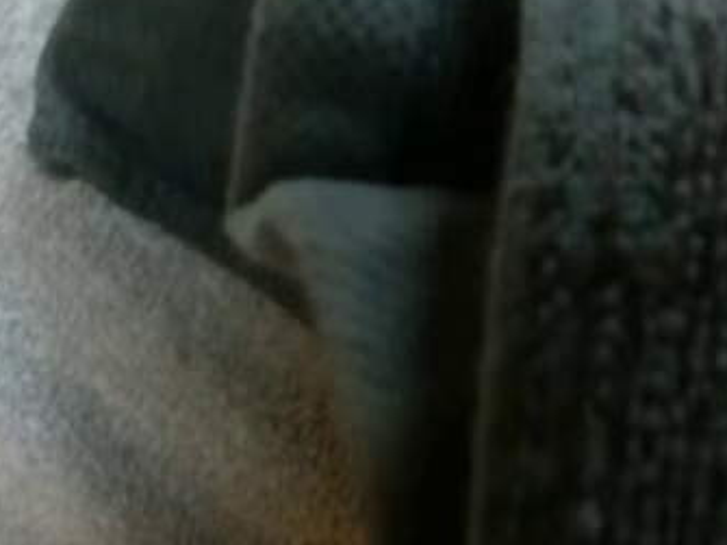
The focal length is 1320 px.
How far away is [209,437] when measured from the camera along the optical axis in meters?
0.228

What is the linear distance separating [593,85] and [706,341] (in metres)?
0.022

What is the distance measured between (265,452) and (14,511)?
0.140ft

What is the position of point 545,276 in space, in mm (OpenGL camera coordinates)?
(13, 0, -94)

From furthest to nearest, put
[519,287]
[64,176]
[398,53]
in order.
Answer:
1. [64,176]
2. [398,53]
3. [519,287]

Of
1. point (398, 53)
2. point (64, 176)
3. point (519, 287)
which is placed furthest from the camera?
point (64, 176)

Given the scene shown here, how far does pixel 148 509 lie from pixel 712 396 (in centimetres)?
15.5

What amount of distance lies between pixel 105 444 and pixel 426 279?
0.125m

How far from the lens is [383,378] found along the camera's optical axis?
110 mm

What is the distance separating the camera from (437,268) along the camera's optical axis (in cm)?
11.5

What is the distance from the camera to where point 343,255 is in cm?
11.8

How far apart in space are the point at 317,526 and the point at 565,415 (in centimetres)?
14.7

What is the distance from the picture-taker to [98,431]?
0.226 m

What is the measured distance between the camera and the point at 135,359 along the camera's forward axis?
227 mm

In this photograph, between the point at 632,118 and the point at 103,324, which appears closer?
the point at 632,118

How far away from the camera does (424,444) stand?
0.351 feet

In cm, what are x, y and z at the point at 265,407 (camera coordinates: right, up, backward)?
(-1.7, -2.3, -22.9)

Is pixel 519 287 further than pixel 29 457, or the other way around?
pixel 29 457

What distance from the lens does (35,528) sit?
8.88 inches

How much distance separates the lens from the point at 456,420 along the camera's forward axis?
0.351 feet

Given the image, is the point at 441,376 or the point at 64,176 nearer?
the point at 441,376

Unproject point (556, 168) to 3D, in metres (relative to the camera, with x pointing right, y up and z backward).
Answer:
(0.014, 0.008, -0.097)
